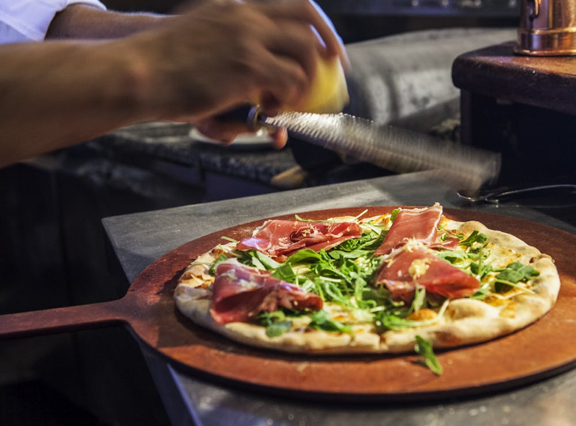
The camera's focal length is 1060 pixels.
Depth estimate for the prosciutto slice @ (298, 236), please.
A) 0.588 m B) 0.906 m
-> B
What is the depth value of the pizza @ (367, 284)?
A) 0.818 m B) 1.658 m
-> A
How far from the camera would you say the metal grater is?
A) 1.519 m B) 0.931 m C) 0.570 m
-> B
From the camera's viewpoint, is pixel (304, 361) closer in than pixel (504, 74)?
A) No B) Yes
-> B
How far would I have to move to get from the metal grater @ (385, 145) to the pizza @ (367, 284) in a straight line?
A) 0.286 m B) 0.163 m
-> B
